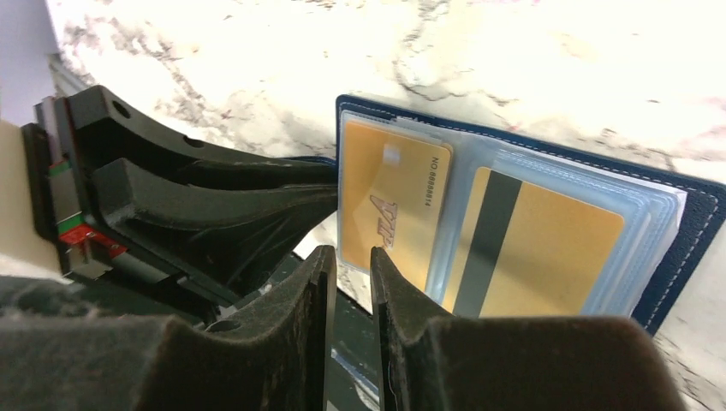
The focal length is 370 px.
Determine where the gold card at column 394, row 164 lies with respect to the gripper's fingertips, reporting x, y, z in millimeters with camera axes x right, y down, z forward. (19, -39, 28)
